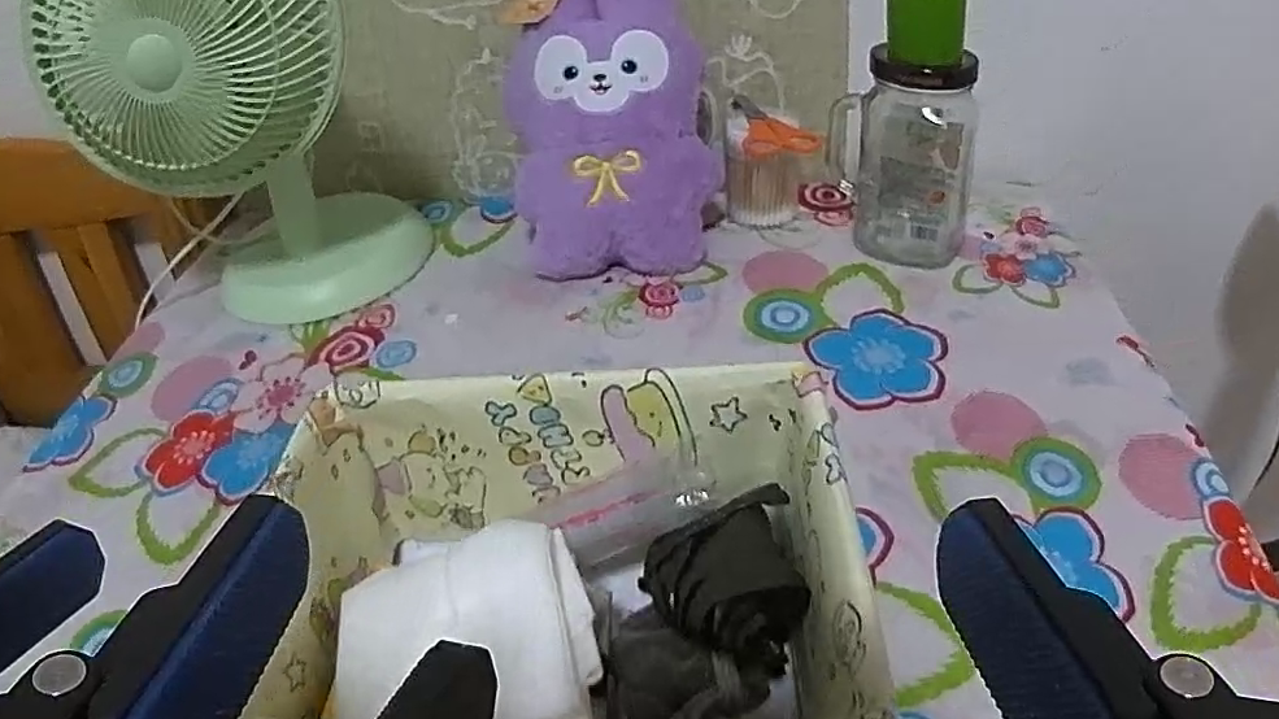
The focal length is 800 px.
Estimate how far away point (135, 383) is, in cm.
47.6
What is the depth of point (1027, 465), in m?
0.353
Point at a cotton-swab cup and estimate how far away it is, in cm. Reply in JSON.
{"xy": [765, 173], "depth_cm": 55.5}
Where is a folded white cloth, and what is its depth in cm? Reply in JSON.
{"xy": [486, 627], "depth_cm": 22.0}
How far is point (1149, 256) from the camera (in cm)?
65.1
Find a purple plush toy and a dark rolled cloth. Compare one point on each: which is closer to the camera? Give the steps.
Purple plush toy: pixel (609, 134), depth ≈ 50.9 cm
Dark rolled cloth: pixel (732, 588), depth ≈ 22.2 cm
Compare the depths: 22.2 < 50.9
Closer: dark rolled cloth
